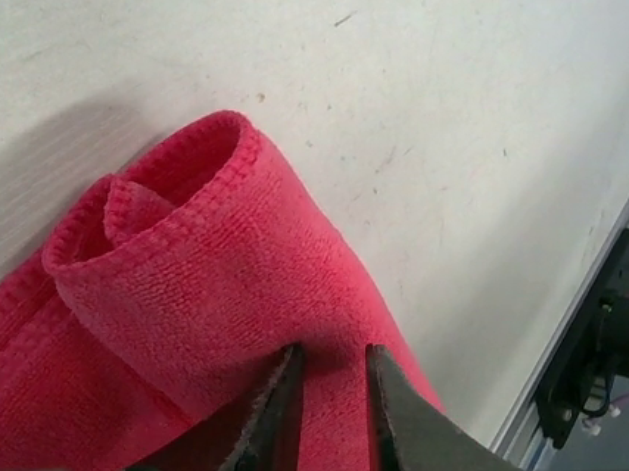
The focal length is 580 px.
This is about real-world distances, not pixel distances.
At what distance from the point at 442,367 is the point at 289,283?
0.191 metres

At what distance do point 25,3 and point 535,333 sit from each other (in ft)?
1.132

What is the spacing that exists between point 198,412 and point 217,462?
0.070 meters

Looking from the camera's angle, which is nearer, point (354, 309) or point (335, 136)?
point (354, 309)

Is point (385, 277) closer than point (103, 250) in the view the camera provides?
No

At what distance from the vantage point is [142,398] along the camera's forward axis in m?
0.152

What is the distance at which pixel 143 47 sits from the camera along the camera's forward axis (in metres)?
0.158

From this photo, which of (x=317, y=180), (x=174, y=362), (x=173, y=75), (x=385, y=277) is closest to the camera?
(x=174, y=362)

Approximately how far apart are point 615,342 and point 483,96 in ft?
0.803

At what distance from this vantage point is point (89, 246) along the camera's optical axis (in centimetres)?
13.7

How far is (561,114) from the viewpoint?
14.13 inches

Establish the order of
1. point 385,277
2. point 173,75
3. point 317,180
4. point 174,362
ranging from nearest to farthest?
point 174,362
point 173,75
point 317,180
point 385,277

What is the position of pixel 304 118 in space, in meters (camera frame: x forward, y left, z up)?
(0.202, 0.003, 0.040)

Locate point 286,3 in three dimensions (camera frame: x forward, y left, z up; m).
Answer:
(0.190, 0.009, 0.075)

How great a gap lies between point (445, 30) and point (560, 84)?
136 millimetres

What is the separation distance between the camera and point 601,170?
0.429m

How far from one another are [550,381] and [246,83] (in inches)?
12.35

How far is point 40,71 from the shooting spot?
0.141 metres

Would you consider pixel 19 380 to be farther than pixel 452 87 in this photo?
No

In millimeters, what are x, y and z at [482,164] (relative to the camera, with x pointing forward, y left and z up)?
(294, -88, 37)

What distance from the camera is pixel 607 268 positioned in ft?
1.482

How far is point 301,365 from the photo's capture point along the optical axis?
5.34 inches

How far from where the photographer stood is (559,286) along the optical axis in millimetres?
398
